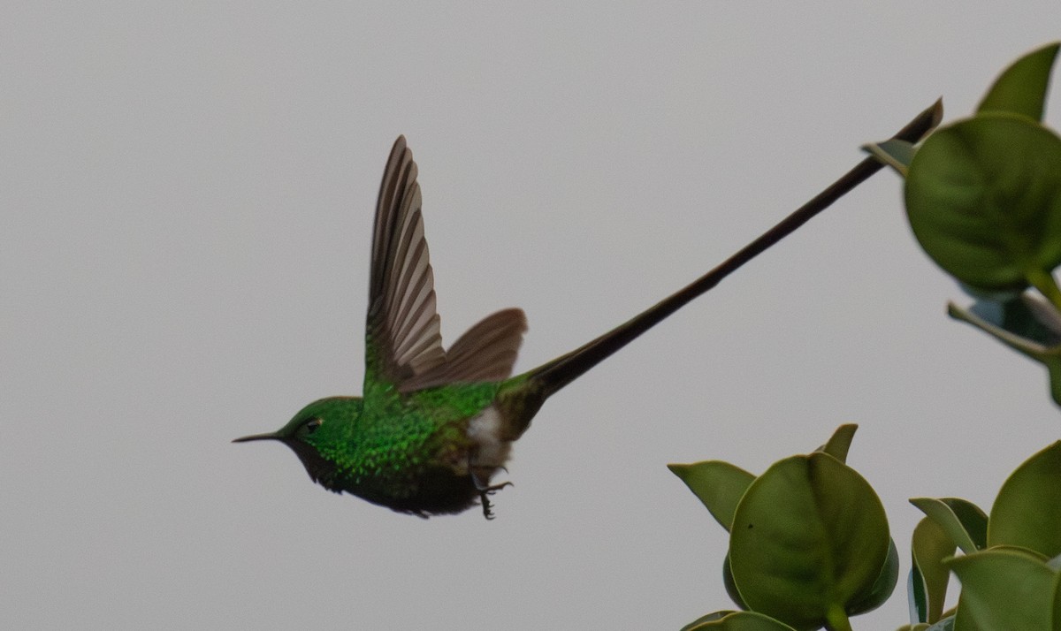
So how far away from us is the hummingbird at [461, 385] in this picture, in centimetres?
About 45.9 cm

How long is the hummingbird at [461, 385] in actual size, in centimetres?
About 18.5 cm

